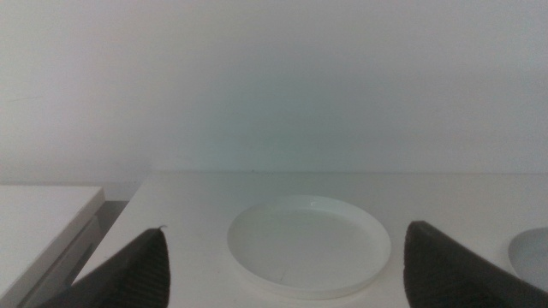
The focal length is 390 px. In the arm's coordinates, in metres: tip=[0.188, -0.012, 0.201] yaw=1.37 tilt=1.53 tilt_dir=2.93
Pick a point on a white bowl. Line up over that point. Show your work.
White bowl: pixel (308, 245)
Where the gripper would land: below the picture
Offset right in the picture ~ 0.047 m
Offset up in the picture ~ 0.283 m
Picture right, in the arm's axes = (cos(yaw), sin(yaw)) = (cos(1.37), sin(1.37)) = (0.199, 0.980)
Picture up, in the arm's axes = (-sin(yaw), cos(yaw)) = (-0.980, 0.199)
Move = offset right * picture right + offset up * picture up = 0.047 * (0.199, 0.980) + 0.283 * (-0.980, 0.199) = (-0.268, 0.102) m
New position = tip + move = (0.188, -0.012) + (-0.268, 0.102) = (-0.080, 0.090) m
Distance to move = sqrt((-0.268)**2 + 0.102**2) = 0.287 m
Lined up before moving (within 0.02 m)? 0.287 >= 0.02, so no
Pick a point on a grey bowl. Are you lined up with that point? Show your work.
Grey bowl: pixel (531, 256)
Where the gripper would land: below the picture
Offset right in the picture ~ 0.298 m
Offset up in the picture ~ 0.260 m
Picture right, in the arm's axes = (cos(yaw), sin(yaw)) = (cos(1.37), sin(1.37)) = (0.199, 0.980)
Picture up, in the arm's axes = (-sin(yaw), cos(yaw)) = (-0.980, 0.199)
Move = offset right * picture right + offset up * picture up = 0.298 * (0.199, 0.980) + 0.260 * (-0.980, 0.199) = (-0.195, 0.344) m
New position = tip + move = (0.188, -0.012) + (-0.195, 0.344) = (-0.007, 0.332) m
Distance to move = sqrt((-0.195)**2 + 0.344**2) = 0.395 m
Lined up (within 0.02 m)? 0.395 >= 0.02, so no
